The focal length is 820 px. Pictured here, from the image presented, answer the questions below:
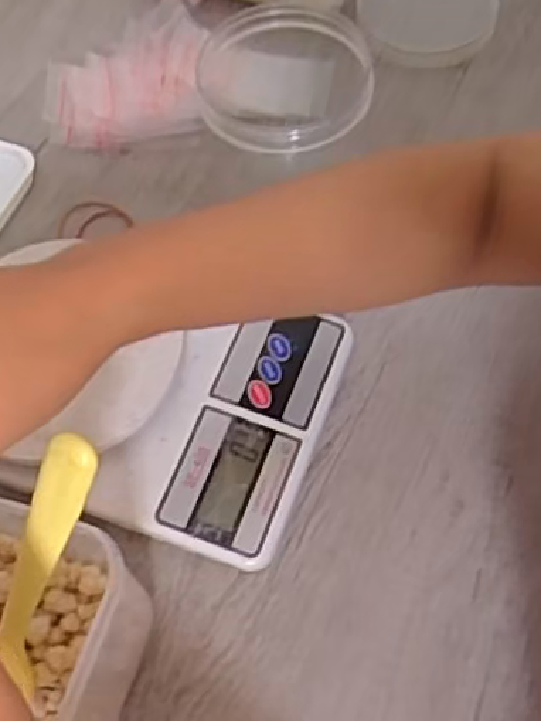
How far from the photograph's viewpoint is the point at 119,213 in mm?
544

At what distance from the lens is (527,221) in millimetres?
359

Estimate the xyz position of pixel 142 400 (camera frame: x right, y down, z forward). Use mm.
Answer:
(-67, 22, 430)

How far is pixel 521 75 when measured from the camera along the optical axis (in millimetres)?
593

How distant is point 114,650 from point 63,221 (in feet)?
0.946

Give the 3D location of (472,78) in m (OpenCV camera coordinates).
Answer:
(0.144, -0.199, 0.589)

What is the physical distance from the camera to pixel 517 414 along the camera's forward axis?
0.451 meters

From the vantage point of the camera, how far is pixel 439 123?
0.580 meters

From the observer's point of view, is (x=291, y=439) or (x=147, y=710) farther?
(x=291, y=439)

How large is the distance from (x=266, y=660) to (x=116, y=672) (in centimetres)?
7.2

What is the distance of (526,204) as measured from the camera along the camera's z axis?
14.03 inches

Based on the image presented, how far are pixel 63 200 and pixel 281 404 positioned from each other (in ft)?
0.722

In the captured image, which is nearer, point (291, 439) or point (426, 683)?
point (426, 683)

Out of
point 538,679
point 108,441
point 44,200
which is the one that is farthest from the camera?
point 44,200

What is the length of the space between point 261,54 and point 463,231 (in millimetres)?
297

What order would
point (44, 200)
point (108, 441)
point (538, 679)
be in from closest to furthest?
point (538, 679), point (108, 441), point (44, 200)

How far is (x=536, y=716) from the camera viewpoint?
0.369m

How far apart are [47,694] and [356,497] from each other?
0.181 meters

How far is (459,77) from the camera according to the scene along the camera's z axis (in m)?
0.590

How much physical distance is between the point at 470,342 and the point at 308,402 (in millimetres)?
108

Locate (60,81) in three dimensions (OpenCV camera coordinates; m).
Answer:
(-0.143, -0.189, 0.579)

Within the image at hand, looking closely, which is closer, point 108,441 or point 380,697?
point 380,697

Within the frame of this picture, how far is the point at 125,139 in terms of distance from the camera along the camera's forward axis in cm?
56.2
